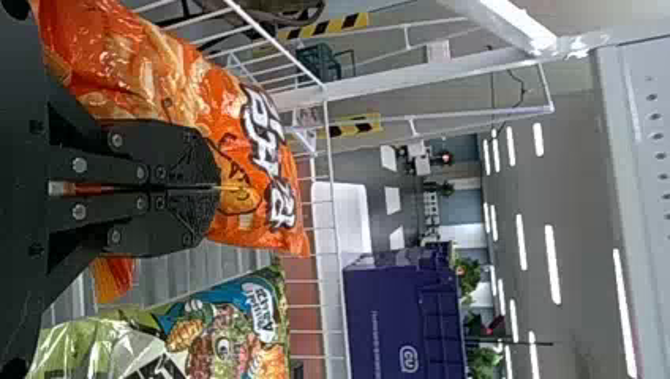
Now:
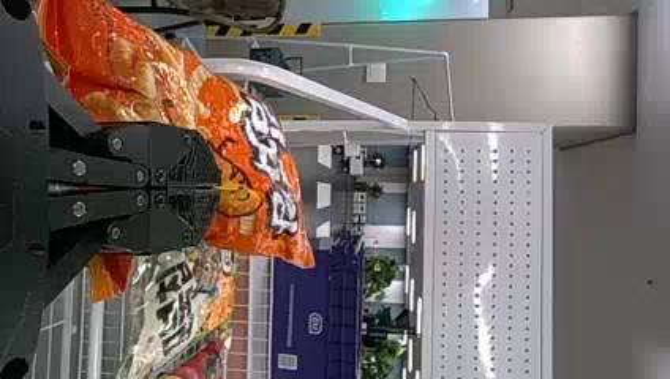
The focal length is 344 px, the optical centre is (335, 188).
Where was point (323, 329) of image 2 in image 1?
[419, 366]
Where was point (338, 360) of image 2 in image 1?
out of view
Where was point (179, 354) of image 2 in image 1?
out of view
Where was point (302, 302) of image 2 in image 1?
[389, 334]
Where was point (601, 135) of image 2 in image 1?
out of view
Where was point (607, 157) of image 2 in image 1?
out of view
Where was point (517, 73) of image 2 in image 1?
[624, 15]
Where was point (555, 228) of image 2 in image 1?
out of view
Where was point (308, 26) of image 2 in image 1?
[355, 16]
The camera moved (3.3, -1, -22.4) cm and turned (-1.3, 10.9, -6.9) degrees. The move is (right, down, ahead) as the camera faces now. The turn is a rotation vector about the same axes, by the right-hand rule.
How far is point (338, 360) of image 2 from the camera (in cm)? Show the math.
In image 1: out of view, so can't triangulate
Estimated depth ≈ 118.1 cm
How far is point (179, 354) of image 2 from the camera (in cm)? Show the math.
In image 1: out of view, so can't triangulate
Estimated depth ≈ 40.9 cm
